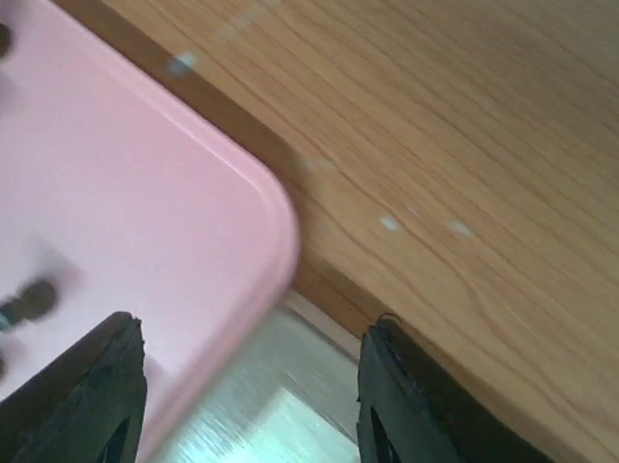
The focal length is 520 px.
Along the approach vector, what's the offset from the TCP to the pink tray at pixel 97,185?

11.2 centimeters

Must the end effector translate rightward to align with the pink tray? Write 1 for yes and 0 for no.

0

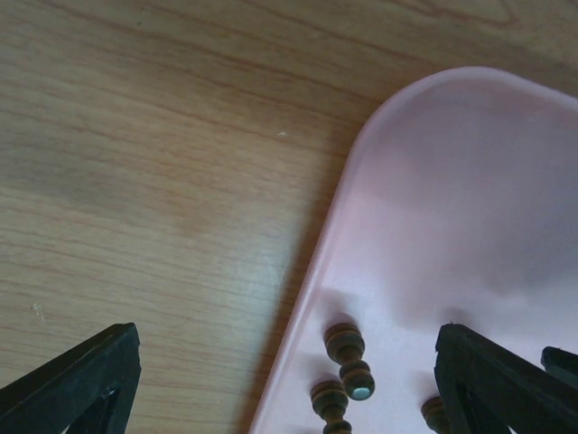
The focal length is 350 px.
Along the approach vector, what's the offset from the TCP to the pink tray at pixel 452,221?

4.5 centimeters

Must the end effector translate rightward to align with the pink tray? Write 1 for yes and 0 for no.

1

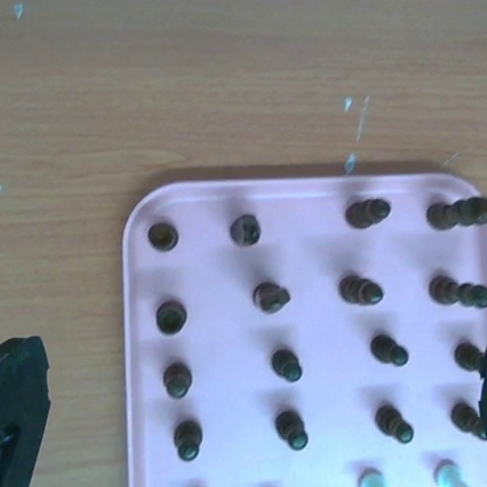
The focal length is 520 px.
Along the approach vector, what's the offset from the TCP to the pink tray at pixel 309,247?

19.2 centimeters

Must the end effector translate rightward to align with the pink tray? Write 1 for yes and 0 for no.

1

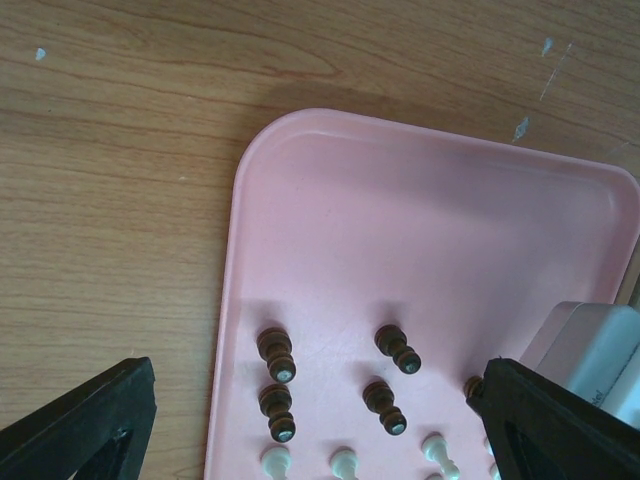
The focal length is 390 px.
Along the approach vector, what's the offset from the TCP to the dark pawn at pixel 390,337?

8.5 centimeters

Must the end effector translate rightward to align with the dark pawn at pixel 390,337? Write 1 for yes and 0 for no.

1

